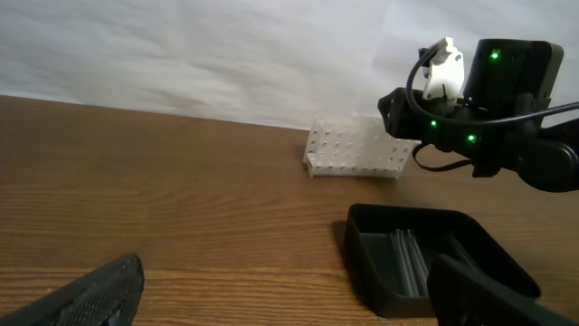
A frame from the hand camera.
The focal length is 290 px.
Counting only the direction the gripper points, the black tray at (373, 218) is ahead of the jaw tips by 9.6 in.
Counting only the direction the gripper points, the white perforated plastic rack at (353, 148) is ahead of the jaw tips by 15.4 in.
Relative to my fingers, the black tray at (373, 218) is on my right.
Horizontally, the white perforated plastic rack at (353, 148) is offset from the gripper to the right.
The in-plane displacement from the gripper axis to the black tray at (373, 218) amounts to 4.0 in to the right and 6.3 in down.
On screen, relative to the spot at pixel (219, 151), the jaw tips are lower.
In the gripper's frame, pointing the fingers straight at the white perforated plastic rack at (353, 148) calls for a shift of 3.7 in to the right and 4.9 in down.
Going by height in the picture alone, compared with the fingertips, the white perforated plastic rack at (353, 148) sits higher.
